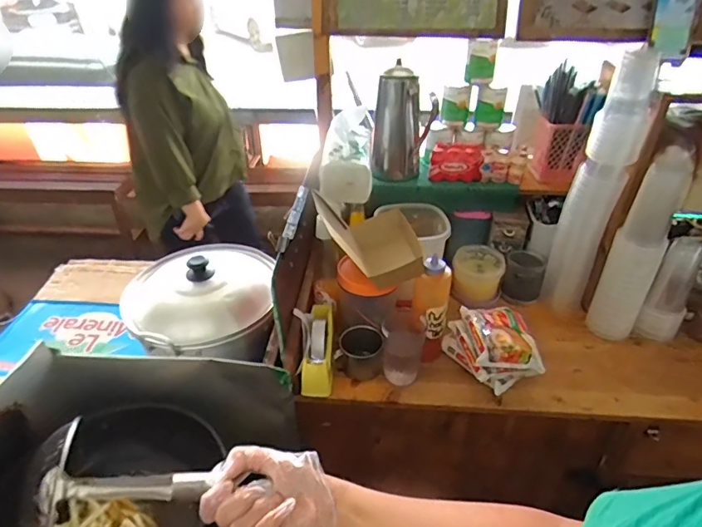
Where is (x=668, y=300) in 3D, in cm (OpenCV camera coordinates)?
(65.1, 7.6, 99.0)

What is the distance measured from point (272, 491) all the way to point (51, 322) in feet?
3.232

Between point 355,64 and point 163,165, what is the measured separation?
0.784 meters

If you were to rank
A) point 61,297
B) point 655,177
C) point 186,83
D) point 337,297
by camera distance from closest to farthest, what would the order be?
point 655,177
point 337,297
point 61,297
point 186,83

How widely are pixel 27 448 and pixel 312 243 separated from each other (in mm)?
593

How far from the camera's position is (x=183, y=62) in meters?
1.587

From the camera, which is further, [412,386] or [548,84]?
[548,84]

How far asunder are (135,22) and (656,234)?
1524mm

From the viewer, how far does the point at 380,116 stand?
1.201 meters

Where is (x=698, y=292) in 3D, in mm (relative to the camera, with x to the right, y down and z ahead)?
(757, 63, 1052)

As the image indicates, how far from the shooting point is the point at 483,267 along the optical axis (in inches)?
45.46

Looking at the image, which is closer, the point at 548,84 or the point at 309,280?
the point at 309,280

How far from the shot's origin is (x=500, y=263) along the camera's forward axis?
1160 mm

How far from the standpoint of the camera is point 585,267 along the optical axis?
114.0cm

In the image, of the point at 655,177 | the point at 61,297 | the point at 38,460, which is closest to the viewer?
the point at 38,460

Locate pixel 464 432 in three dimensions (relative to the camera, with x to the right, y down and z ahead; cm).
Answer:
(23.7, 35.2, 100.5)

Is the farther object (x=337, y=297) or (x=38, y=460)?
(x=337, y=297)

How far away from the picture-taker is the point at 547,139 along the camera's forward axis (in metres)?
1.159

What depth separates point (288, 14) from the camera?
1116mm

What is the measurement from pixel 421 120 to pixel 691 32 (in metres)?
0.556

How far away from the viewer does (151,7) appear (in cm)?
147.4

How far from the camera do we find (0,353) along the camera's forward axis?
1.125 m

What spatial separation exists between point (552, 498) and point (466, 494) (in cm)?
18.8
